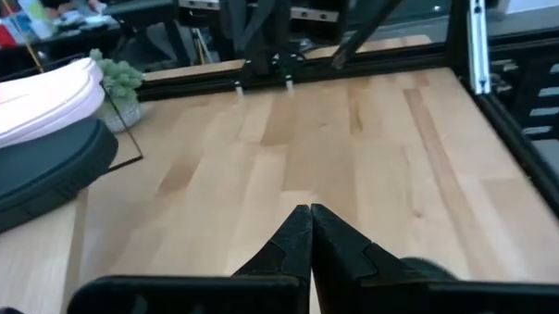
How far are you from the pink slide at pixel (30, 106)? Measure from the fingertips. In inches, please. Tell me briefly. My estimate: 12.5 inches.
Where does the black slide at pixel (34, 173) sit laterally compared with the fingertips (inches)? Answer in a sentence. It's 6.8 inches to the left.
What is the remaining forward travel for the fingers to reach the black slide at pixel (34, 173) (inches)? Tell me briefly. 3.5 inches in the pointing direction.
